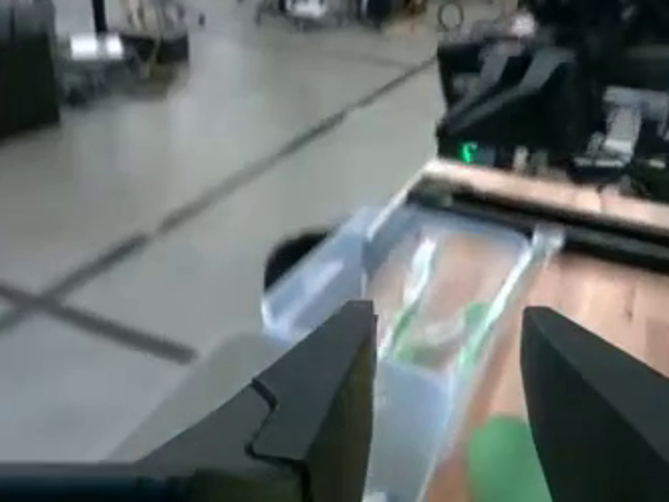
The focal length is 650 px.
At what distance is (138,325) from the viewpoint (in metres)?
2.005

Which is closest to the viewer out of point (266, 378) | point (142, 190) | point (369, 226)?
point (266, 378)

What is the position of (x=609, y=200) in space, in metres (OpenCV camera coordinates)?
(0.333, -0.061, 0.761)

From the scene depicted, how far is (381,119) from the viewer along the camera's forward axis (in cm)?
393.0

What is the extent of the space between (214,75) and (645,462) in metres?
4.851

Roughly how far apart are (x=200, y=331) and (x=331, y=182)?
124.1cm

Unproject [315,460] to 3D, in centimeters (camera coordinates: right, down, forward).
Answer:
(-0.2, 2.0, 6.2)

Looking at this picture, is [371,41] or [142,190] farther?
[371,41]

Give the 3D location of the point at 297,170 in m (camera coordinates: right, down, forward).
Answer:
(-0.170, -0.386, 3.136)

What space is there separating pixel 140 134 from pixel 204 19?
2689 mm

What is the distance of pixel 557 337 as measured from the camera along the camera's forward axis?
89 mm

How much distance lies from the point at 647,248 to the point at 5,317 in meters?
1.900

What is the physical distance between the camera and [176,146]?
3.382 m

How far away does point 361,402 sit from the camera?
0.284ft

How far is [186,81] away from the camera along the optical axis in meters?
4.463

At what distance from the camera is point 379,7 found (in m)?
5.719

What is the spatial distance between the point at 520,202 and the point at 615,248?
12.4 cm

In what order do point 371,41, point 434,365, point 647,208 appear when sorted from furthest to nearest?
1. point 371,41
2. point 647,208
3. point 434,365

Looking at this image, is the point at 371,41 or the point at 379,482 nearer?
the point at 379,482

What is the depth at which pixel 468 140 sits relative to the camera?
36.1 centimetres

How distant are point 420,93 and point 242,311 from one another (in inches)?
112.39

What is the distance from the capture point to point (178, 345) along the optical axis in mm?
1916

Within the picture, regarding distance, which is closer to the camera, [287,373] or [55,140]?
[287,373]
